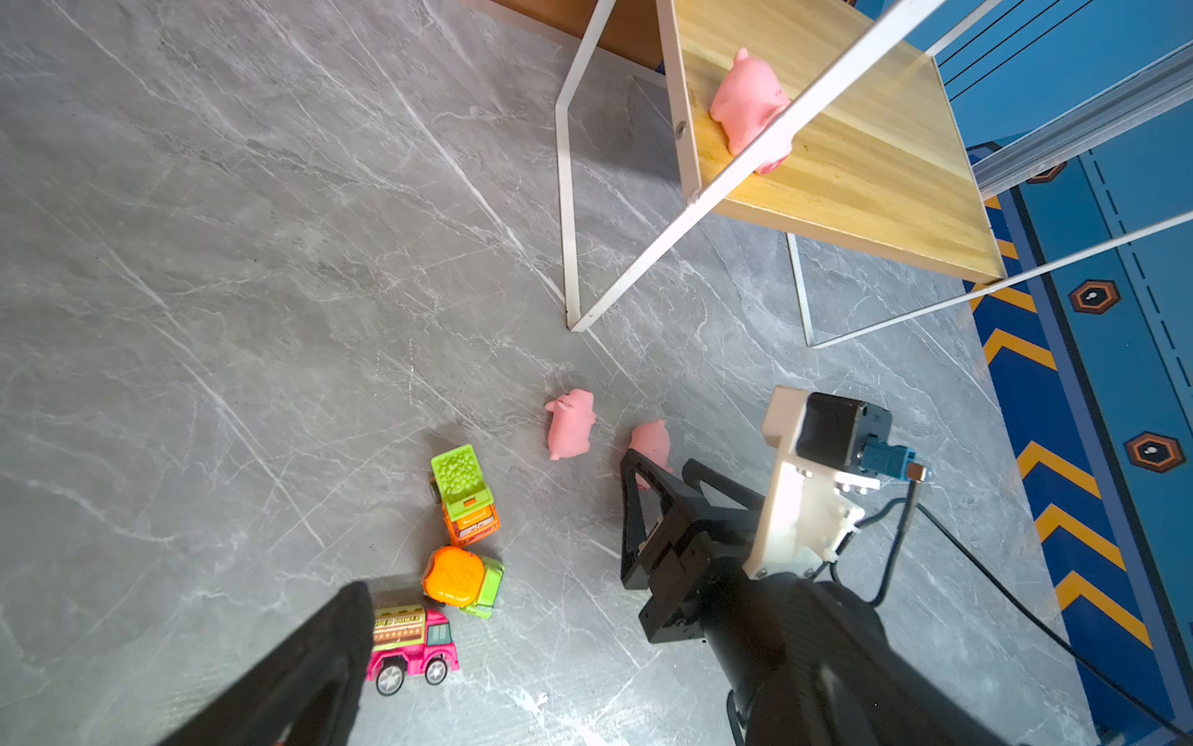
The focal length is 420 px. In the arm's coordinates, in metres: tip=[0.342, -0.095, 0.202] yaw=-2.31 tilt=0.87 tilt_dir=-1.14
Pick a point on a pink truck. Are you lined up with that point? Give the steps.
Pink truck: pixel (412, 633)
Spot straight below the gripper: (458, 551)
Gap right in the picture ≈ -0.019 m
Gap up in the picture ≈ -0.037 m
Picture right, in the arm's axes = (cos(yaw), sin(yaw)) = (cos(-2.31), sin(-2.31)) = (-0.674, -0.739)
Picture up, in the arm's axes = (-sin(yaw), cos(yaw)) = (0.739, -0.674)
Move = gap right * picture right + gap up * picture up = -0.019 * (-0.674, -0.739) + (-0.037) * (0.739, -0.674) = (-0.015, 0.039) m
Goal = tip + move = (0.342, -0.095) + (-0.015, 0.039) = (0.327, -0.056) m
Length of the move = sqrt((-0.015)^2 + 0.039^2) = 0.042 m
Lined up (within 0.02 m)? 0.042 >= 0.02, so no
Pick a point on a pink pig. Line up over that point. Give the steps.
Pink pig: pixel (573, 421)
Spot straight below the gripper: (458, 551)
Gap right in the picture ≈ 0.070 m
Gap up in the picture ≈ 0.073 m
Picture right, in the arm's axes = (cos(yaw), sin(yaw)) = (cos(-2.31), sin(-2.31)) = (-0.674, -0.739)
Picture up, in the arm's axes = (-sin(yaw), cos(yaw)) = (0.739, -0.674)
Move = gap right * picture right + gap up * picture up = 0.070 * (-0.674, -0.739) + 0.073 * (0.739, -0.674) = (0.007, -0.101) m
Goal = tip + move = (0.342, -0.095) + (0.007, -0.101) = (0.349, -0.196) m
Length of the move = sqrt(0.007^2 + (-0.101)^2) = 0.101 m
Lined up already (within 0.02 m)? 0.101 >= 0.02, so no
